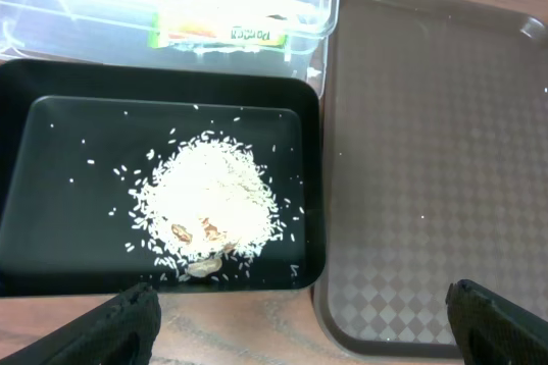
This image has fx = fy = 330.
Counting only the direction the gripper points, the black tray at [48, 246] is ahead of the jaw tips by 143 millimetres.
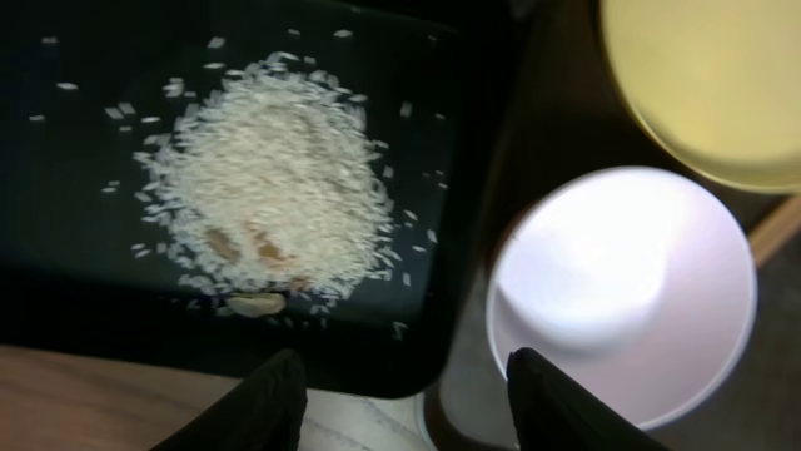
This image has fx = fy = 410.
Counting only the direction the gripper points, the black tray at [95, 302] is ahead of the jaw tips by 98 millimetres.
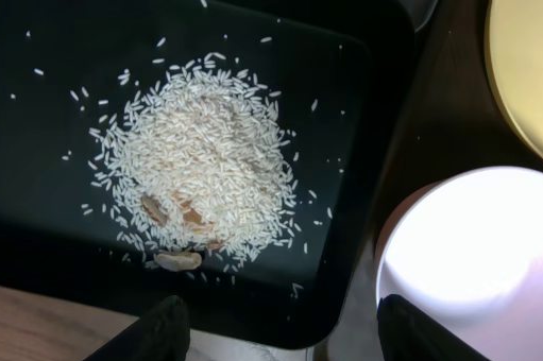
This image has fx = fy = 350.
Counting only the direction the gripper points, the black tray at [21, 240] is ahead of the jaw tips by 107 millimetres.
